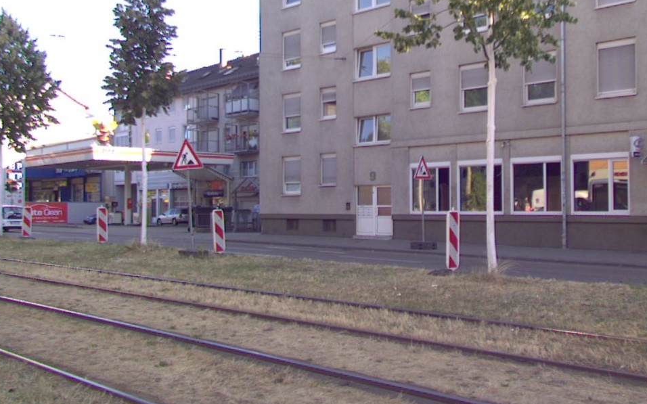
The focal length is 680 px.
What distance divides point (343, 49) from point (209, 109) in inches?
1379

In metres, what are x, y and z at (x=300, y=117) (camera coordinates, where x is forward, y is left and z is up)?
(29.17, 0.95, 3.54)

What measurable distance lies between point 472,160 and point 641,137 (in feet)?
19.3

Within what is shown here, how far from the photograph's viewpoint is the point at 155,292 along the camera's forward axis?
451 inches

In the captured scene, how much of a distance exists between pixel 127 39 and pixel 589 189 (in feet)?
56.2

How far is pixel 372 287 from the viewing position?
35.9ft

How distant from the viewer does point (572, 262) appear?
17.5 m

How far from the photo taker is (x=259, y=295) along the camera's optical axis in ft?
35.3

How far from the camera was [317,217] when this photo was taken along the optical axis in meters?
28.5

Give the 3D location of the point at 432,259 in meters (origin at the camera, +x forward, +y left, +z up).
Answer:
(19.01, -3.12, -1.57)

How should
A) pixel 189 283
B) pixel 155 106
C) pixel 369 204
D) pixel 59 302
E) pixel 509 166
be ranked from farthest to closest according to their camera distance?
pixel 369 204 > pixel 509 166 > pixel 155 106 > pixel 189 283 > pixel 59 302

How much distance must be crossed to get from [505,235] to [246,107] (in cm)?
3519

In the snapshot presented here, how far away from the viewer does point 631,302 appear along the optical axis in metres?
8.59

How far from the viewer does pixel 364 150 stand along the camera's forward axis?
2671 cm

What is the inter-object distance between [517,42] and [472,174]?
16295mm

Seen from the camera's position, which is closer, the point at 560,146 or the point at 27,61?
the point at 560,146

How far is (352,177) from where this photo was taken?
27.0 metres

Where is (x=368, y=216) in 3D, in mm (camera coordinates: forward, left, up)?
(26697, -1823, -562)

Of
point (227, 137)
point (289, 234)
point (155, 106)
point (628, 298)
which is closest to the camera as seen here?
point (628, 298)

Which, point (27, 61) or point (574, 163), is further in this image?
point (27, 61)

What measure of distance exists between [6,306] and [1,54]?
1786 centimetres

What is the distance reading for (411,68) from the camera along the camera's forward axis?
24.9 metres

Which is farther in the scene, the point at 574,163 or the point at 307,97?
the point at 307,97
